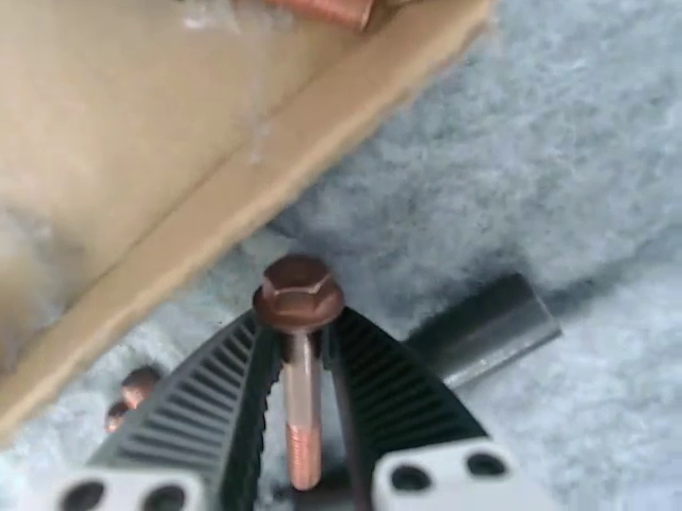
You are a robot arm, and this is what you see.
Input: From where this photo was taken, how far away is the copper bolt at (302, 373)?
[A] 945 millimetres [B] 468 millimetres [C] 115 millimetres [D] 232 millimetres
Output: C
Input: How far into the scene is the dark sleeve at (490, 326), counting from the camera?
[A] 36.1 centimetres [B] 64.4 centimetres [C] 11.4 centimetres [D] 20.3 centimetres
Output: C
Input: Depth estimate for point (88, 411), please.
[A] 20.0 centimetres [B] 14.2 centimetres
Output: B
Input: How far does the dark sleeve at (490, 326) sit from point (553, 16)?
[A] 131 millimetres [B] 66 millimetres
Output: B
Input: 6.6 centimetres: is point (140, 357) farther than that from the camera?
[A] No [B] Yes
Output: B
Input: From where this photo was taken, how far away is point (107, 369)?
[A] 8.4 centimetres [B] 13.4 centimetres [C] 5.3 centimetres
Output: B
